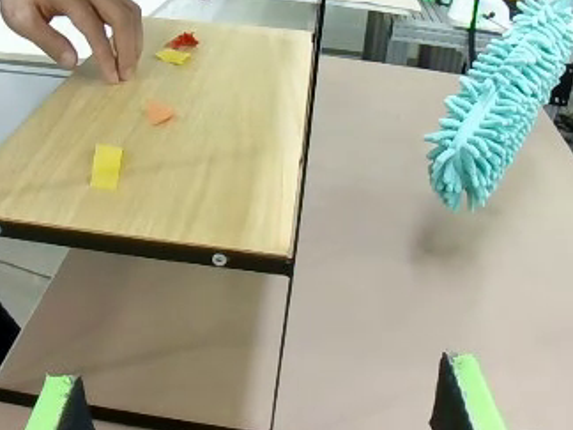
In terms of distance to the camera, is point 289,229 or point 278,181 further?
point 278,181

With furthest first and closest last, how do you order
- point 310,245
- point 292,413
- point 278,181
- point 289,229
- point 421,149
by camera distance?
1. point 421,149
2. point 310,245
3. point 292,413
4. point 278,181
5. point 289,229

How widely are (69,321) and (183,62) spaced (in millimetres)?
241

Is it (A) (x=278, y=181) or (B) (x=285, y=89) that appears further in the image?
(B) (x=285, y=89)

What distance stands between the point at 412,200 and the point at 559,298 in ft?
0.65

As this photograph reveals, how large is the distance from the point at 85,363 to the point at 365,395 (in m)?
0.21

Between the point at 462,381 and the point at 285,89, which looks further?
the point at 285,89

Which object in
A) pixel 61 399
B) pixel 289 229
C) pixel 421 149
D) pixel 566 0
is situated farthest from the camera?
pixel 421 149

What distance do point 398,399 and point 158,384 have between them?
6.99 inches

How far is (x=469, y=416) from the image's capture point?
116 millimetres

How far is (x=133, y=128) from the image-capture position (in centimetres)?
43.1

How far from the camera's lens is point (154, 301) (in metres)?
0.52

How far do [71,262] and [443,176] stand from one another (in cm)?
34.7

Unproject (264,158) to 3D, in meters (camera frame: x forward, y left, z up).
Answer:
(0.414, 0.014, 0.037)

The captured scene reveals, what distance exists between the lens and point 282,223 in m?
0.35

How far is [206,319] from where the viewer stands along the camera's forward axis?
0.51 metres

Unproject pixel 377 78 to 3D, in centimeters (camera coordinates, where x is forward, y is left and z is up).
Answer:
(101.2, -14.9, 21.7)

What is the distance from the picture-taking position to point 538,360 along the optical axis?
511 mm

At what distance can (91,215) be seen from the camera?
0.34 metres

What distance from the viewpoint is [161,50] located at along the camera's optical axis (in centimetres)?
56.8

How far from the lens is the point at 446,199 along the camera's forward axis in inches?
23.41

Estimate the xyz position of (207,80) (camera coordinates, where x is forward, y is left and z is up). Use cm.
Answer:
(51.9, 6.4, 11.1)

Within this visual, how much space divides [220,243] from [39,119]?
0.625 ft
